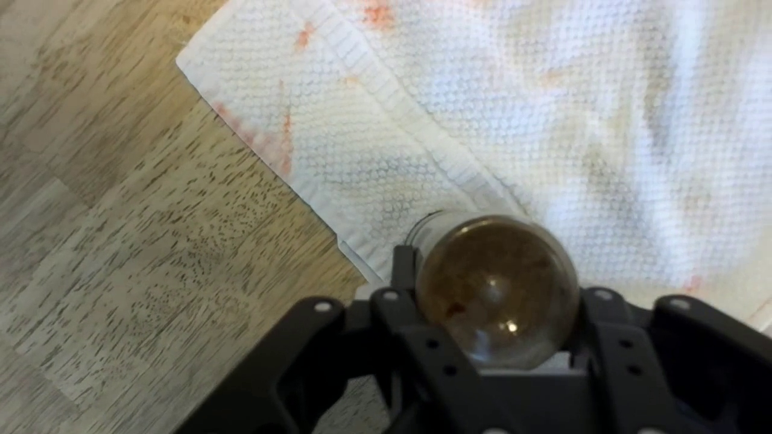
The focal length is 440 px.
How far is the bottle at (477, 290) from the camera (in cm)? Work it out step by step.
Physical size ≈ 4.7 cm
Edge pixels: (416, 287), (579, 295)
Apparent size = sqrt((579 - 416)^2 + (295 - 287)^2) = 163 px
Depth = focal length * physical size / apparent size = 440 * 4.7 / 163 = 12.7 cm
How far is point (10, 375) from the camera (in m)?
0.234
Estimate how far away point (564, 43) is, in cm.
21.5
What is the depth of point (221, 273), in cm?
22.9
